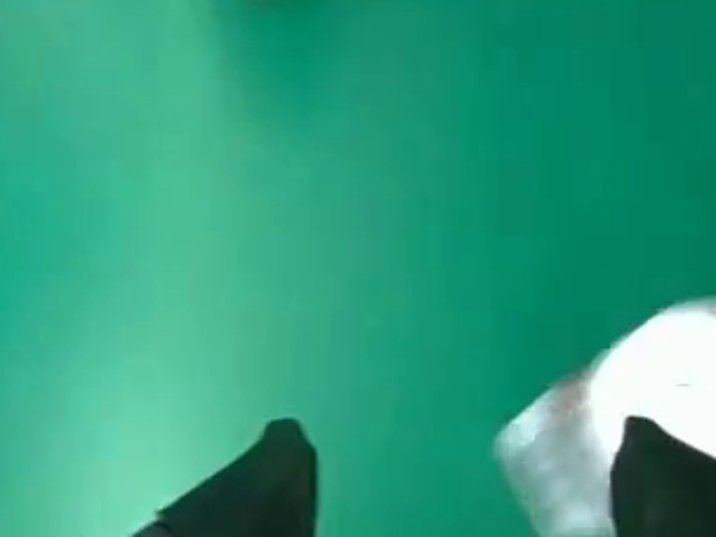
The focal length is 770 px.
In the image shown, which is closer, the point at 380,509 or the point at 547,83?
the point at 380,509

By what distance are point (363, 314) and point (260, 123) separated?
8.5cm

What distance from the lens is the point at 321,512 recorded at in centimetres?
25.1

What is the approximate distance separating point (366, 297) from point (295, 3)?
126 mm

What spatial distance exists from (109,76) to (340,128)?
0.299ft

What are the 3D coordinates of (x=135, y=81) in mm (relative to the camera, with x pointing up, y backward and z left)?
(71, -302, 85)

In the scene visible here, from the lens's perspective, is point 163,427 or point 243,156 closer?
point 163,427

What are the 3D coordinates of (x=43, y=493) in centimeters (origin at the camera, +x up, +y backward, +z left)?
(-7.5, -25.2, 10.5)

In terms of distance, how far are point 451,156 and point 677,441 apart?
211 mm

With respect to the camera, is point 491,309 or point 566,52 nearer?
point 491,309

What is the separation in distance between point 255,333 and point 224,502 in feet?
0.640

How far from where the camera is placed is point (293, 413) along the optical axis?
0.858 ft

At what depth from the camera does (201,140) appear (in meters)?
0.295

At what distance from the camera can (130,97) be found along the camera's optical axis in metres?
0.300

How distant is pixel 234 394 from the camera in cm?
26.3

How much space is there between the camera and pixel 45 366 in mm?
266

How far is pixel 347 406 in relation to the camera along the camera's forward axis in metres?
0.262

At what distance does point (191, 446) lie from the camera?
0.258 m

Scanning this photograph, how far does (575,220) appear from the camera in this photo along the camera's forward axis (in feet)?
0.934

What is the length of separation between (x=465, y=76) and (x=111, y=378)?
0.572ft

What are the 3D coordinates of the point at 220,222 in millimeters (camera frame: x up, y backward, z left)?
(16, -284, 50)
